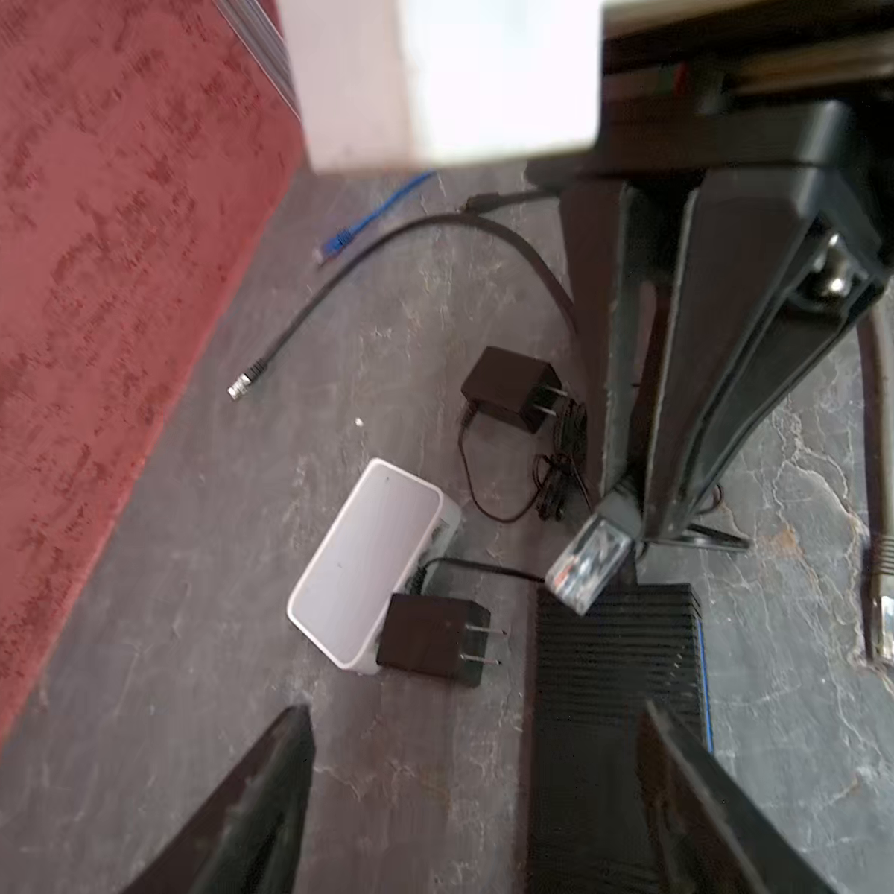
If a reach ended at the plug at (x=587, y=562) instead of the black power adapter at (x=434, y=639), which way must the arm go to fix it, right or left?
Left.
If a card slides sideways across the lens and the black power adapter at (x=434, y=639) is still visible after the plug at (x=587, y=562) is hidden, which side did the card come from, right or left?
Right.
